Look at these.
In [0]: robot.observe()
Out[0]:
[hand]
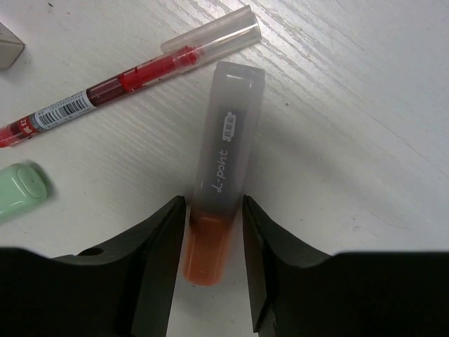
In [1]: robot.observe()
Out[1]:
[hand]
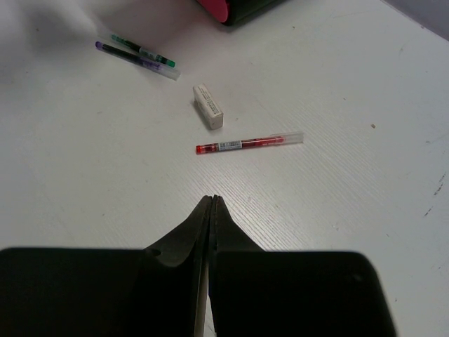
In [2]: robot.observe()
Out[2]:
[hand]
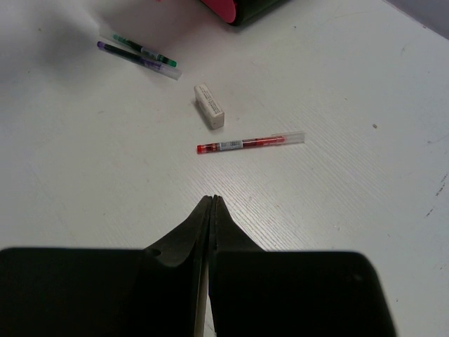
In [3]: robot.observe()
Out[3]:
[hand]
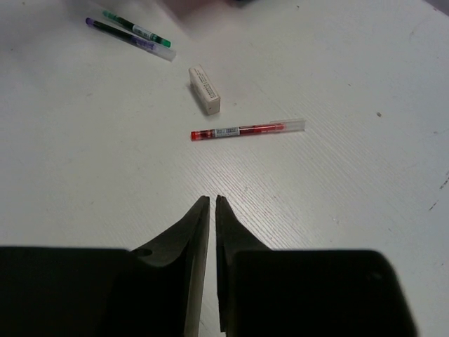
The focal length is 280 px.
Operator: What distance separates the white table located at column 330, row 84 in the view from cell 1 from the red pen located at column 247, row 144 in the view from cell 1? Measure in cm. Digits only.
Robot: 16.3
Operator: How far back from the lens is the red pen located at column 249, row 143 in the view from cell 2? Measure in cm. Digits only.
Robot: 35.3
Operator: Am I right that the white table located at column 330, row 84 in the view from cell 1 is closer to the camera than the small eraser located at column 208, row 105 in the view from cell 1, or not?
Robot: Nope.
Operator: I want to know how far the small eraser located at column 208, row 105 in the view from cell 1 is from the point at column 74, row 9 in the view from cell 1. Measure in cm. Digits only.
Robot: 31.2
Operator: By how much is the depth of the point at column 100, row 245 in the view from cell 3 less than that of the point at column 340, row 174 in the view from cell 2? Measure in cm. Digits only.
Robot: 5.5
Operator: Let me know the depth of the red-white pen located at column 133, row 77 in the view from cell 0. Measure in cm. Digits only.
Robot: 12.6
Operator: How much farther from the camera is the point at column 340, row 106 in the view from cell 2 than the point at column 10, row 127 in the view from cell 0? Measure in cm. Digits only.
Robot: 24.9
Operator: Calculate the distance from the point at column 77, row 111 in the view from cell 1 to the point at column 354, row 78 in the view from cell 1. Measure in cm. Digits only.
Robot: 40.0
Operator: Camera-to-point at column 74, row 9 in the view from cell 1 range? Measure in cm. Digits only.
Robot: 45.0
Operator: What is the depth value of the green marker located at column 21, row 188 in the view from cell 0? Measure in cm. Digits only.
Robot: 13.5
